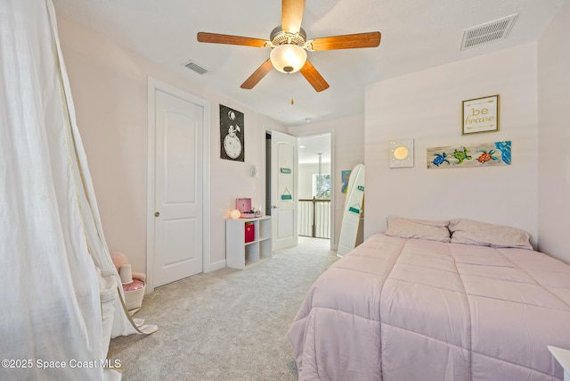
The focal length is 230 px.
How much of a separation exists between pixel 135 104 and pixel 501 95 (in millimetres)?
3790

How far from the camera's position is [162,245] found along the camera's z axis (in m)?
2.69

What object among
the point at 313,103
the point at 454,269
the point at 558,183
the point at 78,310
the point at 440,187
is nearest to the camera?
the point at 78,310

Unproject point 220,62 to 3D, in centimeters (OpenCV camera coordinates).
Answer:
(-71, -141, 252)

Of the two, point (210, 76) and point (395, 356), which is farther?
point (210, 76)

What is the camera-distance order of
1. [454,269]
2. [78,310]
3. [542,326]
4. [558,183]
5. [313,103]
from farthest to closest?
[313,103] > [558,183] > [454,269] > [78,310] > [542,326]

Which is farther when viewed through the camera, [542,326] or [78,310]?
[78,310]

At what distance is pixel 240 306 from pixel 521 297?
6.66 ft

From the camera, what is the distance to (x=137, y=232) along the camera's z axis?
2.43m

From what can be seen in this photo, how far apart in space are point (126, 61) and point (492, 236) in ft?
13.0

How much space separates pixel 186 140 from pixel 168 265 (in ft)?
5.12

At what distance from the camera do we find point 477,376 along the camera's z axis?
0.90 metres

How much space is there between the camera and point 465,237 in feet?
7.27

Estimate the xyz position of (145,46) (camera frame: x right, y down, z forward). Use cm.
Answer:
(-139, -143, 228)

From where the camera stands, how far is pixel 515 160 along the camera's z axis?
89.6 inches

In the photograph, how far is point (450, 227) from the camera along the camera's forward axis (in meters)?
2.44

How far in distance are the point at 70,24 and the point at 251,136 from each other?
7.99 ft

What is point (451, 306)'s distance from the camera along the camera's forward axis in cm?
100

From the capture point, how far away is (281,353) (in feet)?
5.18

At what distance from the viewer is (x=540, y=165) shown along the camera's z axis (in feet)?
7.08

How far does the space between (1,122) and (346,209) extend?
388cm

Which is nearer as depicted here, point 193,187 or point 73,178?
point 73,178

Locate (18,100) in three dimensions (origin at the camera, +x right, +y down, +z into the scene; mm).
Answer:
(-1400, -472, 1203)
